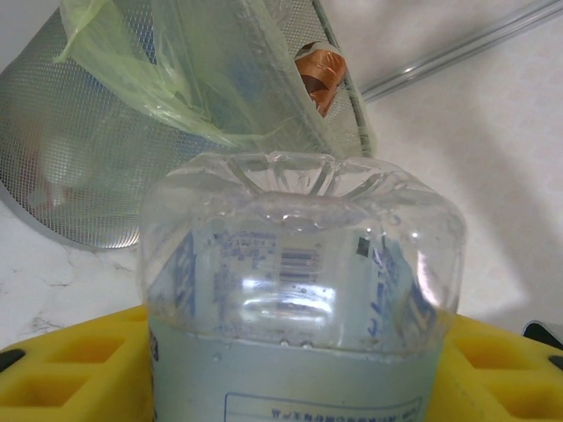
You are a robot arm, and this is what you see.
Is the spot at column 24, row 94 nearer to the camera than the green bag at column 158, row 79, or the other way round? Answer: green bag at column 158, row 79
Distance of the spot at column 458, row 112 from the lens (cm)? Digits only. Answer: 74.6
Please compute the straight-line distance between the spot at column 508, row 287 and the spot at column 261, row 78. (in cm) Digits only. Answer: 67.3
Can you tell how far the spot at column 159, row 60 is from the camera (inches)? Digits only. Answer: 7.1
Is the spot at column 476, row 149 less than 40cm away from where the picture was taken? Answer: Nope
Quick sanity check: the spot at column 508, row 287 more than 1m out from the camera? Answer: Nope
